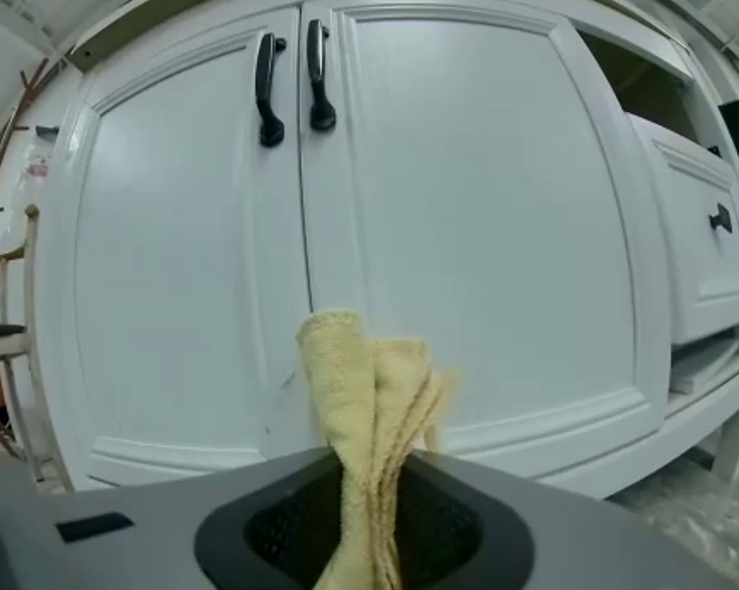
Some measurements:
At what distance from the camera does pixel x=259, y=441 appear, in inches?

approx. 6.3 in

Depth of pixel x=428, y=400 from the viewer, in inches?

approx. 3.8 in

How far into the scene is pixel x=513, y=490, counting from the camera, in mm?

approx. 55 mm

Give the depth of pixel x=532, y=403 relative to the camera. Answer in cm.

approx. 15.5 cm

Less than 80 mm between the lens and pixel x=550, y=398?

no

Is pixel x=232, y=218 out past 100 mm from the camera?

yes

